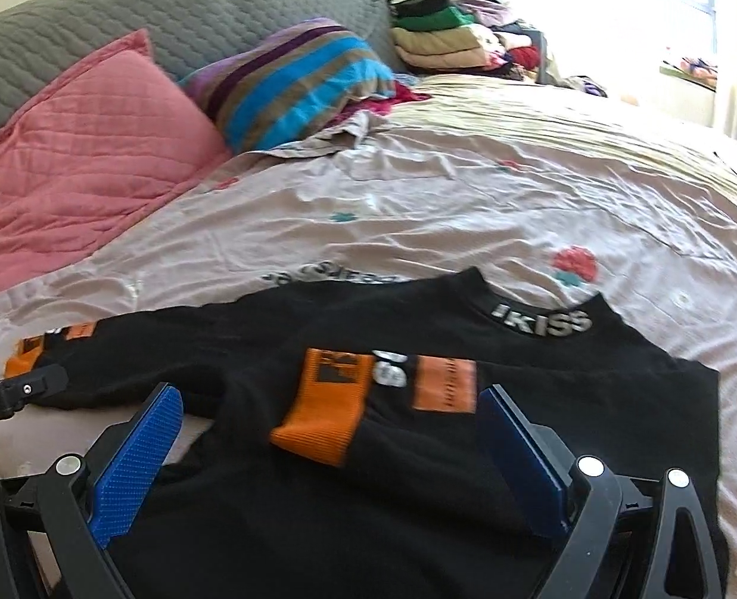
Between point (368, 184) and point (176, 450), the one that comes first in depth is point (176, 450).
From the viewpoint, point (91, 199) is farther than point (317, 484) by approximately 296 mm.
Looking at point (444, 185) and point (493, 227), the camera sits closer to point (493, 227).
Straight-line distance, point (303, 18) to point (493, 227): 1167 mm.
